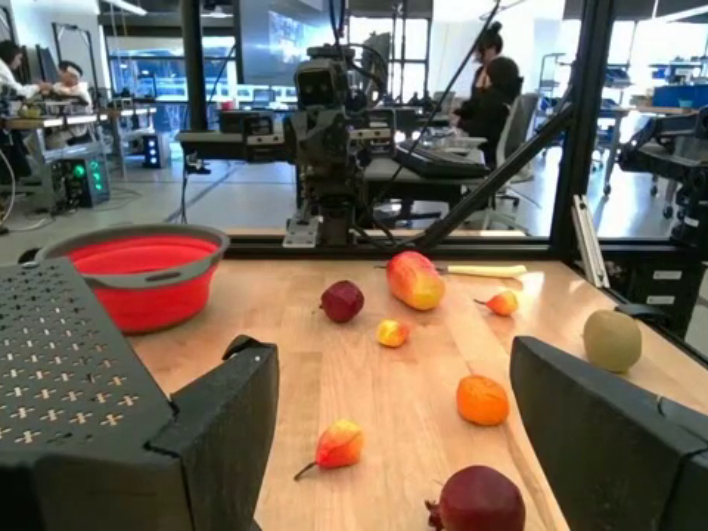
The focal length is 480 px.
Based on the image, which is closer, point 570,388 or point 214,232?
point 570,388

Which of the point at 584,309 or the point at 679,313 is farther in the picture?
the point at 679,313

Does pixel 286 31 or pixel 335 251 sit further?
pixel 286 31

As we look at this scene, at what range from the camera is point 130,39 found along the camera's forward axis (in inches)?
202.86

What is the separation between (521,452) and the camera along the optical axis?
1.150ft

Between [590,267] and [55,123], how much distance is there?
4.869m

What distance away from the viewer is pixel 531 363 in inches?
3.76

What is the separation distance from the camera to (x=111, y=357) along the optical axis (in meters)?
0.206

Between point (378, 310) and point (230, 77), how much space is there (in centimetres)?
90.2

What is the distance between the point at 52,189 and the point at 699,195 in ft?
16.460

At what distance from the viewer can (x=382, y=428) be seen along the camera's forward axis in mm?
374

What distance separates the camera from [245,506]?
8.3 centimetres

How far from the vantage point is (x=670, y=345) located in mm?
507

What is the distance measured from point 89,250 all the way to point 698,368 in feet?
2.231

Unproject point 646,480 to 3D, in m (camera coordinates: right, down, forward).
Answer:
(0.040, 0.029, 0.064)

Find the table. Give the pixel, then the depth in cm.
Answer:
(272, 354), 9.8 cm

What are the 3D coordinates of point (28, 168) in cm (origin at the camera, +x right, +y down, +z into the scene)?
(-304.8, -90.4, 440.7)

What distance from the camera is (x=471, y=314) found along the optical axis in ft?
1.867
